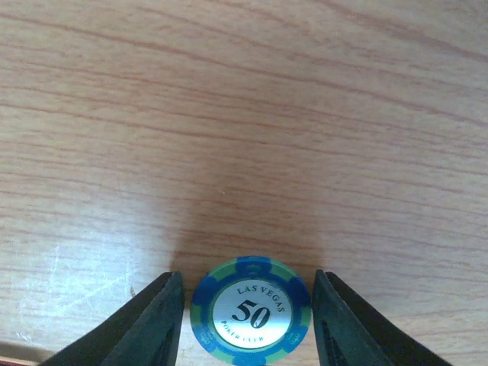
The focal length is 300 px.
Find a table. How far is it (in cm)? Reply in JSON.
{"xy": [244, 114], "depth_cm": 8.6}
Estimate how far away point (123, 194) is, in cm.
9.0
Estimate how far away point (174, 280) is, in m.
0.09
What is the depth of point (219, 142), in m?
0.09
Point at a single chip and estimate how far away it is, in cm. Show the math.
Position in the image: (251, 313)
Edge pixels: (190, 311), (310, 311)
Size in the image = 310 − 190 = 120 px
Physical size ≈ 3.8 cm
Depth = focal length × physical size ÷ size in the image = 300 × 3.8 ÷ 120 = 9.5 cm
